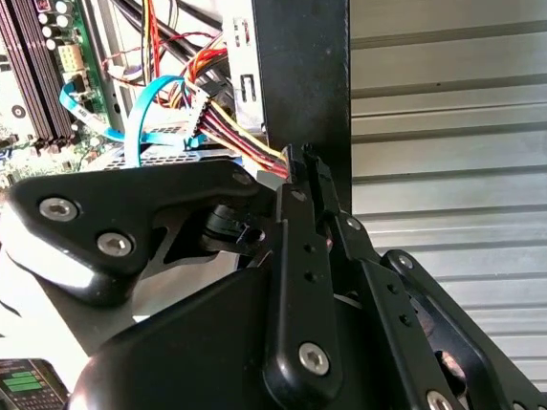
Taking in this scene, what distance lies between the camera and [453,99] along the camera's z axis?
0.315m

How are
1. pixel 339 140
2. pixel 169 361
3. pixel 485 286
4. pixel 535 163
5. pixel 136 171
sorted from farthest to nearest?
pixel 485 286 > pixel 535 163 > pixel 339 140 > pixel 136 171 > pixel 169 361

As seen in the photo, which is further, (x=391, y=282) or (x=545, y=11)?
(x=545, y=11)

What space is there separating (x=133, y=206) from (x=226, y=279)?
0.086ft

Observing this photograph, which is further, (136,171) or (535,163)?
(535,163)

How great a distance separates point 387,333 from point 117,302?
5.6 cm

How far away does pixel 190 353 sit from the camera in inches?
2.52

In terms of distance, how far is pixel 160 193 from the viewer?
92 millimetres

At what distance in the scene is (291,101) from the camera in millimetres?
154

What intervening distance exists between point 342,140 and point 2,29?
29.3 centimetres

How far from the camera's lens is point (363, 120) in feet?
1.072

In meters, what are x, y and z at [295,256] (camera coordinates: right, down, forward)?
(0.005, 0.012, 0.091)

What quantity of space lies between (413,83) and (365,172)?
8.6 cm

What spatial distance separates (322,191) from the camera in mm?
138

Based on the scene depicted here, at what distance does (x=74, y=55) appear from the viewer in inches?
11.44

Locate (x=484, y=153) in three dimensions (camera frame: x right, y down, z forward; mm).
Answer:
(187, -46, 333)

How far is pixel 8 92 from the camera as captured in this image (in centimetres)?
31.7

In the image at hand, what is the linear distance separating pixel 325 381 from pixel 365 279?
38mm

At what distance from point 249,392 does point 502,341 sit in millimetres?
467

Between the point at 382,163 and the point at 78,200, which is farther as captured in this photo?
the point at 382,163

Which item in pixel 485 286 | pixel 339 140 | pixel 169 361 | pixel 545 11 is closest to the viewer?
pixel 169 361

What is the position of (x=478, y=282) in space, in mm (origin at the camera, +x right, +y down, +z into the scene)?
(215, 81, 395)

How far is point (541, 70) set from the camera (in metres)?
0.300
